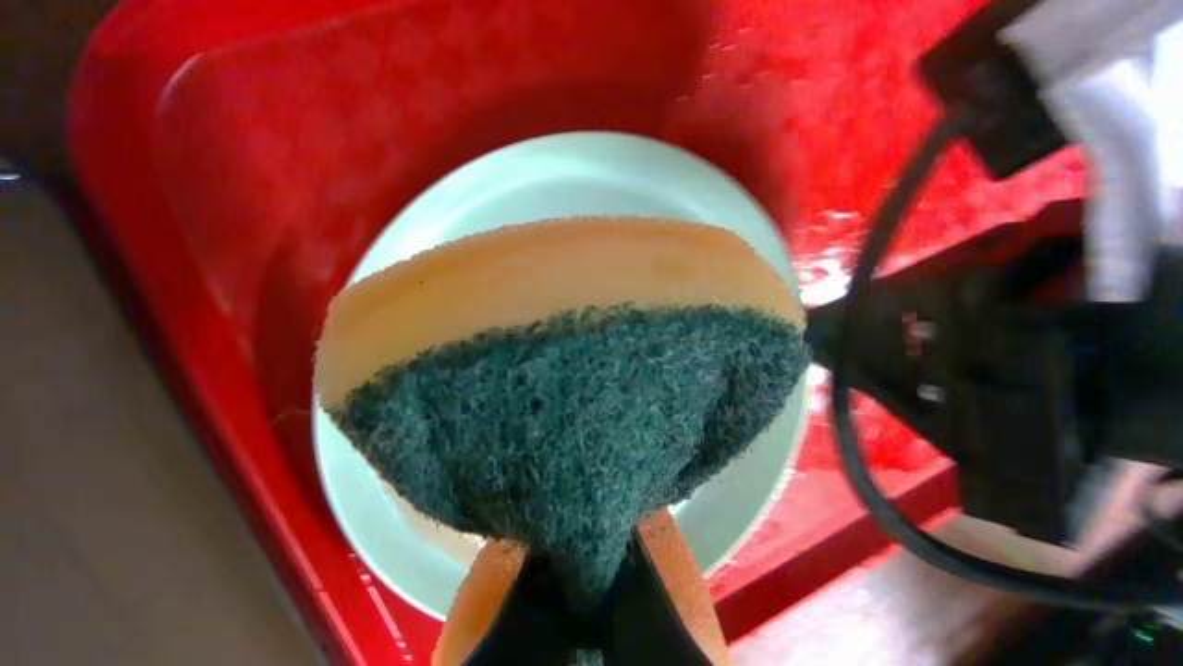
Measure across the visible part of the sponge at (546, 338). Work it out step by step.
Actual size ~ 4.5 cm
Opposite edges: (452, 240), (692, 492)
Apparent size = sqrt((692 - 452)**2 + (492 - 240)**2) = 348 px
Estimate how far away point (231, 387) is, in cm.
18.9
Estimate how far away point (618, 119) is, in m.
0.220
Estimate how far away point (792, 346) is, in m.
0.072
